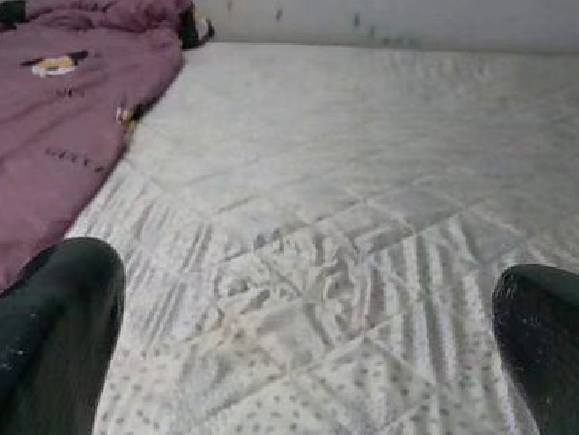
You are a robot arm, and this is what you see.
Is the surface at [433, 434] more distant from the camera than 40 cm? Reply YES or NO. YES
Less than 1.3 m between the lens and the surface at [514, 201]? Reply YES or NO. YES
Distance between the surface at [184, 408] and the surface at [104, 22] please around 104.2 cm
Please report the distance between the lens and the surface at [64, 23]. around 130.0 cm
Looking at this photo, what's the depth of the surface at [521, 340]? around 9.3 cm
